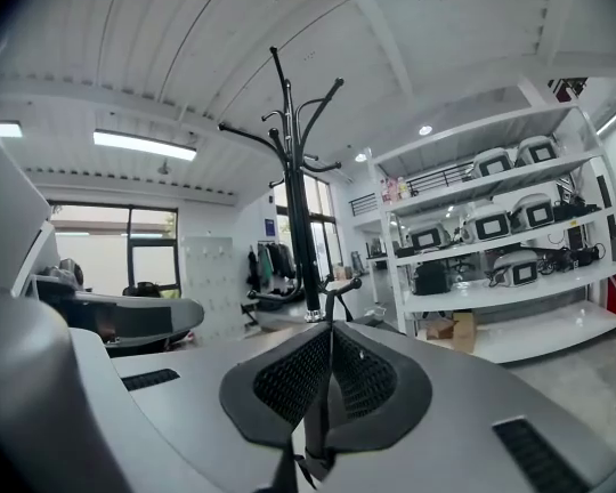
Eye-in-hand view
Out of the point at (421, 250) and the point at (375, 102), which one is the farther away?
The point at (375, 102).
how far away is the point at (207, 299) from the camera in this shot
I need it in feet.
About 8.7 ft.
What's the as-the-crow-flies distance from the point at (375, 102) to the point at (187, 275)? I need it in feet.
About 11.9 ft.
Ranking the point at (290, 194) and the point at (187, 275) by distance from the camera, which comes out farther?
The point at (187, 275).
